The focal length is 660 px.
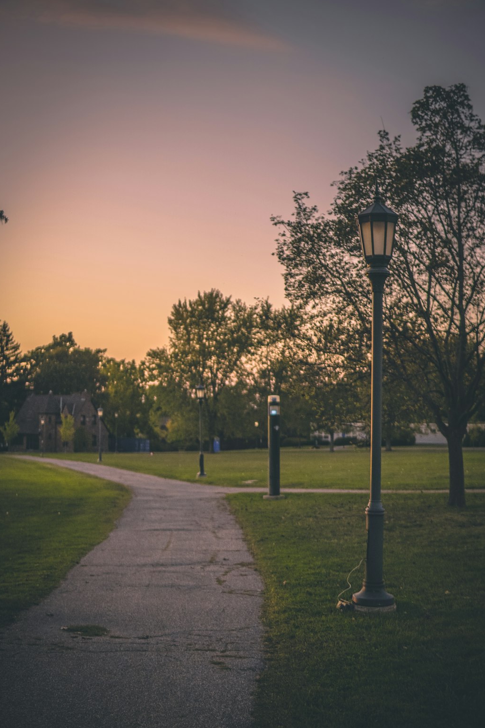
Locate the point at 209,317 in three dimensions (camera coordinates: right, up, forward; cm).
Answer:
(-357, 509, 7251)

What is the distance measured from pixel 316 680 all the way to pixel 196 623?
6.00 ft

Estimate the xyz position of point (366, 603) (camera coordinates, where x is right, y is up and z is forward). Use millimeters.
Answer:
(1339, -2590, 7120)

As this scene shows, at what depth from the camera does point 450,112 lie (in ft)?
51.7

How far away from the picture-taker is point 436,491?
21.4 meters

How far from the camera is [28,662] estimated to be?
5327mm

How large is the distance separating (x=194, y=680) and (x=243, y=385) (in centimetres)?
6835

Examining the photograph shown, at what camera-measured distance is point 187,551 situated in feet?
35.3

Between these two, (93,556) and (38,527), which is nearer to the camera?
(93,556)

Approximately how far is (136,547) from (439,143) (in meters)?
11.6

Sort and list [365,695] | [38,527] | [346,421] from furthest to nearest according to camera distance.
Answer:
[346,421], [38,527], [365,695]

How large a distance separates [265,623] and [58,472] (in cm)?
2922

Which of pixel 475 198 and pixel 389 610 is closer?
pixel 389 610

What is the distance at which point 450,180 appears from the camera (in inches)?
613

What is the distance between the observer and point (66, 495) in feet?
68.7

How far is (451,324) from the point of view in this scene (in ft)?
53.9

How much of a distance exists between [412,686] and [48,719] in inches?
103

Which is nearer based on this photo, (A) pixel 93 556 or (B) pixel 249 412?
(A) pixel 93 556

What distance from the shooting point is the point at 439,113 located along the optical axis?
51.9 feet

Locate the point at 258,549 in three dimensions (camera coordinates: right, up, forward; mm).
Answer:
(257, -3054, 10850)

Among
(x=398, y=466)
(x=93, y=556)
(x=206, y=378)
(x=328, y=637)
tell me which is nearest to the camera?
(x=328, y=637)

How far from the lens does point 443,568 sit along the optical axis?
9.23m

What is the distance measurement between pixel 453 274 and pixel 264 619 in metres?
11.7
